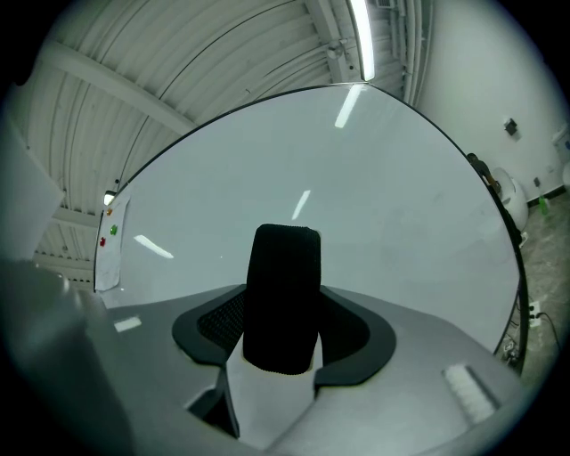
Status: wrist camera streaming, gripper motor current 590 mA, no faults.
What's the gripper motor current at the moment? The gripper motor current is 590 mA.
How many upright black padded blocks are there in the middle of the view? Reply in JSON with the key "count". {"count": 1}
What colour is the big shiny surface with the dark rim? The big shiny surface is white or pale grey.
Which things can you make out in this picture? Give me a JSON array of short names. ["glossy white board", "black padded gripper part", "ceiling light", "corrugated ceiling", "small colourful pieces", "wall", "floor"]
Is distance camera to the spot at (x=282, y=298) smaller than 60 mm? no
